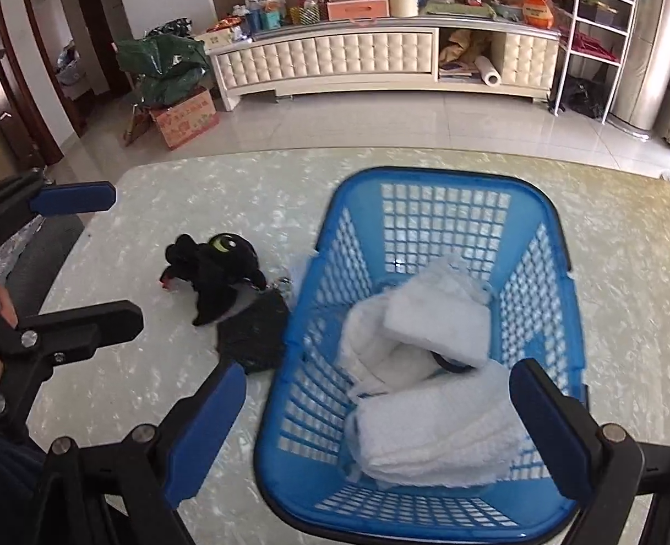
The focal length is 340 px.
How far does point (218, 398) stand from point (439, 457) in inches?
7.05

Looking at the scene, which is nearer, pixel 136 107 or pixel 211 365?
pixel 211 365

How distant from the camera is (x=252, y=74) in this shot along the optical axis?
148.2cm

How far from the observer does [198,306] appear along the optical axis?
1.245 feet

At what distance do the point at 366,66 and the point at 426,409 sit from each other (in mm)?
1567

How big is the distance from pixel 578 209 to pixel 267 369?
1.456ft

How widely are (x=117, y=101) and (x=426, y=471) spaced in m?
3.881

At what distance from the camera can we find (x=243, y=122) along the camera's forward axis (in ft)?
5.078

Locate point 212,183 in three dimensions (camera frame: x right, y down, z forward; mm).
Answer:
(-209, -146, 529)

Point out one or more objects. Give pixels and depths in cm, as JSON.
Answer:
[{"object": "cabinet", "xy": [377, 52], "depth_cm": 130.2}, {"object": "basket", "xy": [432, 200], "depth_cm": 27.5}]

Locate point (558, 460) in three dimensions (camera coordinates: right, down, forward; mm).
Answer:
(56, 50, 63)

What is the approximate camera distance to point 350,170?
0.485 metres

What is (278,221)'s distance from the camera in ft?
1.464

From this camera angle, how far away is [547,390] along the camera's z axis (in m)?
0.077

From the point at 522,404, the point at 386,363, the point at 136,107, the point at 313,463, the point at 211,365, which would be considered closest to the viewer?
the point at 522,404

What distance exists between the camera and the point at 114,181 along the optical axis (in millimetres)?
1536

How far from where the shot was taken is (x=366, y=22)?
117.5 centimetres

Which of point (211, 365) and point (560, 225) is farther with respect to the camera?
point (211, 365)
